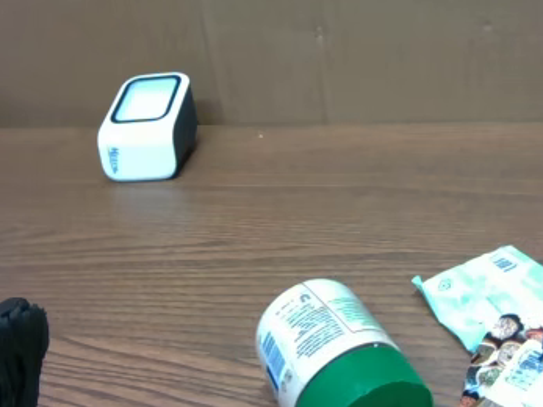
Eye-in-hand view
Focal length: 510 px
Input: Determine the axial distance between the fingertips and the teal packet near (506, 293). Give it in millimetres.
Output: 180
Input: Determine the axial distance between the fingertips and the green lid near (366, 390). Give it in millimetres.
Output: 83
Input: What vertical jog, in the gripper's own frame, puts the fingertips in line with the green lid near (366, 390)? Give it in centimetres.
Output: down: 11.7
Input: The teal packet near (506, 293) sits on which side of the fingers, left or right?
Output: right
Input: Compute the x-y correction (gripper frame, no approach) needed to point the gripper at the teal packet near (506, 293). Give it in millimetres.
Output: right: 125 and down: 148
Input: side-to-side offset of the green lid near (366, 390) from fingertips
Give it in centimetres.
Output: right: 2.6
